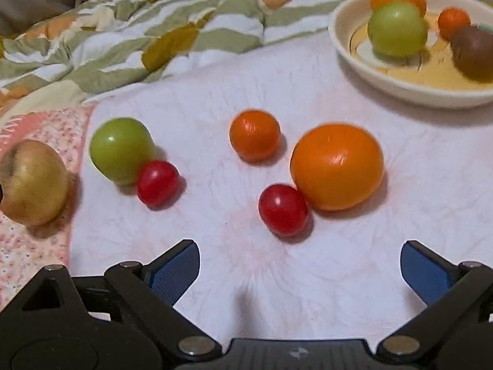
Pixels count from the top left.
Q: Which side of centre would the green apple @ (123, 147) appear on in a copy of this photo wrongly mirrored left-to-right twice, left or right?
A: left
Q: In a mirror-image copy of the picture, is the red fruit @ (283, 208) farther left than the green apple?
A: yes
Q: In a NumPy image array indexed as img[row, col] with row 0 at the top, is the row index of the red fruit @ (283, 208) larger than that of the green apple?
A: yes
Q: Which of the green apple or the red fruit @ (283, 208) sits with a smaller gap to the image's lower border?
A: the red fruit
